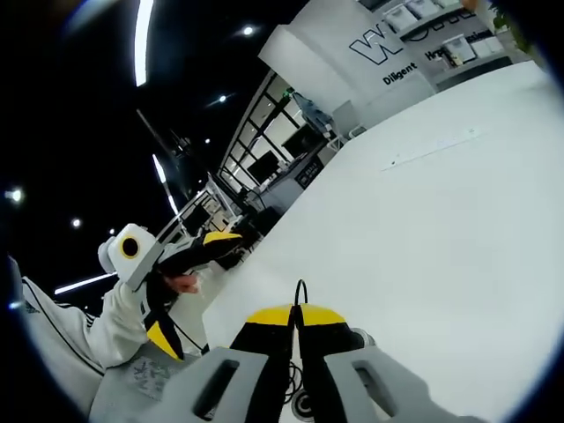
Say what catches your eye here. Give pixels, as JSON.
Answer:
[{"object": "ring", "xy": [300, 293]}]

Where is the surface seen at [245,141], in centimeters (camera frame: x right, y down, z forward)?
(-123.9, -202.8, 465.6)

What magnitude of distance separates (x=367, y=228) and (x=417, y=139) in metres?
0.323

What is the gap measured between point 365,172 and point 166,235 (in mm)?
6347

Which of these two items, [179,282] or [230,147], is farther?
[230,147]

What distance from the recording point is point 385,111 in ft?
2.829

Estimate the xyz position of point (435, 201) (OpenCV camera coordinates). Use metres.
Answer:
(0.208, -0.022, 0.209)

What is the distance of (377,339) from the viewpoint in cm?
13.8

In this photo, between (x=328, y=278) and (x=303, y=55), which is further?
(x=303, y=55)

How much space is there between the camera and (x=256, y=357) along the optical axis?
0.165 ft

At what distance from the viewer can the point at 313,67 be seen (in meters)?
1.802

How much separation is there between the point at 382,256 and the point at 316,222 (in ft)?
0.846

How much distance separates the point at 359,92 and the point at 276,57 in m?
1.261

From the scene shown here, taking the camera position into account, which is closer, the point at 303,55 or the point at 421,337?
the point at 421,337

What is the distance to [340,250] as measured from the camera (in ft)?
1.005

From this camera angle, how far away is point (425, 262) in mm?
163

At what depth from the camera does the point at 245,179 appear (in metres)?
5.362

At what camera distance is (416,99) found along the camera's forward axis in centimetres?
69.3
